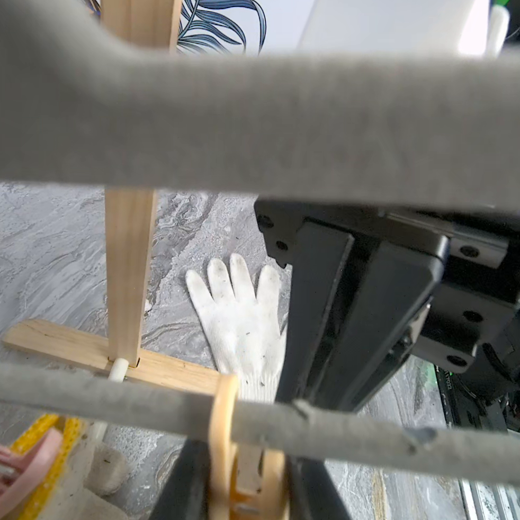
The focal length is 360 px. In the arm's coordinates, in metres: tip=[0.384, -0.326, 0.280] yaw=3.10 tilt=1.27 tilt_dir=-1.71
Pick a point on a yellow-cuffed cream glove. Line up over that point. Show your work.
Yellow-cuffed cream glove: pixel (74, 519)
Going straight down, the gripper lands at: (252, 448)
Offset right in the picture ≈ -0.066 m
Offset up in the picture ≈ 0.025 m (measured parallel to the ground, though from here the point appears below the landing spot)
Picture right, in the arm's axes = (cos(yaw), sin(yaw)) = (cos(3.10), sin(3.10)) = (-0.999, 0.042)
Picture up, in the arm's axes = (-sin(yaw), cos(yaw)) = (-0.042, -0.999)
Move = offset right × picture right + offset up × picture up = -0.066 × (-0.999, 0.042) + 0.025 × (-0.042, -0.999) = (0.065, -0.028) m
Target = tip + move = (0.384, -0.326) + (0.065, -0.028) = (0.449, -0.354) m
Distance to move = √(0.065² + (-0.028)²) = 0.071 m
Already lined up (within 0.02 m)? 0.071 ≥ 0.02, so no
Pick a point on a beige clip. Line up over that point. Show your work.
Beige clip: pixel (224, 442)
Going straight down, the gripper lands at: (252, 448)
Offset right in the picture ≈ -0.013 m
Offset up in the picture ≈ -0.006 m
Picture right, in the arm's axes = (cos(yaw), sin(yaw)) = (cos(3.10), sin(3.10)) = (-0.999, 0.042)
Picture up, in the arm's axes = (-sin(yaw), cos(yaw)) = (-0.042, -0.999)
Move = offset right × picture right + offset up × picture up = -0.013 × (-0.999, 0.042) + (-0.006) × (-0.042, -0.999) = (0.013, 0.005) m
Target = tip + move = (0.384, -0.326) + (0.013, 0.005) = (0.397, -0.321) m
Distance to move = √(0.013² + 0.005²) = 0.014 m
Already lined up (within 0.02 m)? 0.014 < 0.02, so yes
